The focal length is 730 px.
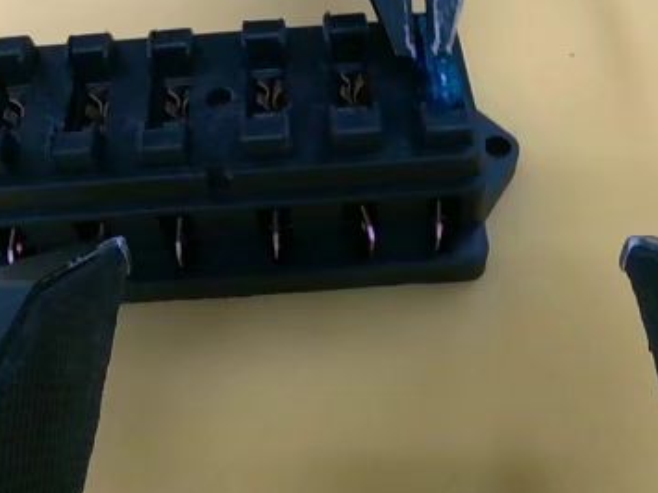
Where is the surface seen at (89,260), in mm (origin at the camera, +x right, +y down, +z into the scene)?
(-29, 2, 88)

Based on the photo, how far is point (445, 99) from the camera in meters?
0.117

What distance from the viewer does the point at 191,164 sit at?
12.2cm

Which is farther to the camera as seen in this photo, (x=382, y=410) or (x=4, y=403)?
(x=382, y=410)

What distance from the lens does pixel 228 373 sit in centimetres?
12.9

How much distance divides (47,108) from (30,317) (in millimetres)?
70

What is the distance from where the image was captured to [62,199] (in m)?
0.124

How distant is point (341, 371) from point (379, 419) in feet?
0.035

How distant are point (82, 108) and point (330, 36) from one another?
0.048 metres

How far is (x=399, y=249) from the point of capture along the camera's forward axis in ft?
0.435

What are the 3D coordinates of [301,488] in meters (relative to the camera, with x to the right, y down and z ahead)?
(-0.004, 0.038, 0.117)

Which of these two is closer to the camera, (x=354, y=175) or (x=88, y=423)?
(x=88, y=423)

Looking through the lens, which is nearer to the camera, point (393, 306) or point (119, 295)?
point (119, 295)

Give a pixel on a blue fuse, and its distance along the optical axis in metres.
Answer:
(436, 88), 0.118 metres

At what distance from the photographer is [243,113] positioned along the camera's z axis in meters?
0.127

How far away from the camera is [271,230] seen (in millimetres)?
129

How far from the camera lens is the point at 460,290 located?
0.437 ft
